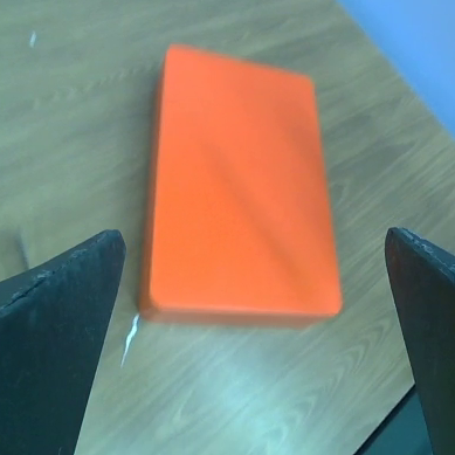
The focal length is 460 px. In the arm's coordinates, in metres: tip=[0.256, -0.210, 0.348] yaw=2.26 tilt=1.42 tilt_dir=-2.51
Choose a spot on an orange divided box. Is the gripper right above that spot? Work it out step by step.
Orange divided box: pixel (242, 252)
Where the gripper would land: (122, 372)
Offset right in the image ≈ 0.093 m
Offset up in the image ≈ 0.108 m
Image right, in the arm's axes = (cos(yaw), sin(yaw)) = (cos(2.26), sin(2.26)) = (-0.636, 0.772)
Image up, in the arm's axes = (-sin(yaw), cos(yaw)) = (-0.772, -0.636)
Move = offset right * image right + offset up * image up = 0.093 * (-0.636, 0.772) + 0.108 * (-0.772, -0.636) = (-0.143, 0.003) m
Goal = tip + move = (0.256, -0.210) + (-0.143, 0.003) = (0.113, -0.207) m
Distance to move = sqrt((-0.143)^2 + 0.003^2) = 0.143 m
Lined up (within 0.02 m)? 0.143 >= 0.02, so no
